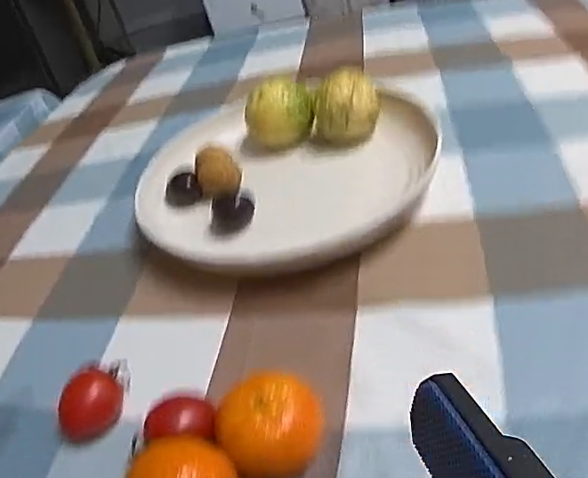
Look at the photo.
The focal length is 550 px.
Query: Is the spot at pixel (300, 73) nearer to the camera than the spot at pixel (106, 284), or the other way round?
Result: The spot at pixel (106, 284), it seems.
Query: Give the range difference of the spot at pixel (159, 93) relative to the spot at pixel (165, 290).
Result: 275 millimetres more distance.
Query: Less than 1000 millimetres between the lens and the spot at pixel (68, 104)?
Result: Yes
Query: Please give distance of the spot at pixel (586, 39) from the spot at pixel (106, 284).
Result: roughly 481 millimetres
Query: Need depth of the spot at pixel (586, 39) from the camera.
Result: It's about 452 millimetres away.
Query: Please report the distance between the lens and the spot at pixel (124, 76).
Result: Approximately 683 millimetres.
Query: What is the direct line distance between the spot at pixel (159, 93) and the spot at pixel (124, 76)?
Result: Approximately 130 millimetres.
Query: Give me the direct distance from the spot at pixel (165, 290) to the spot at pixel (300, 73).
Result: About 304 millimetres, straight-line.
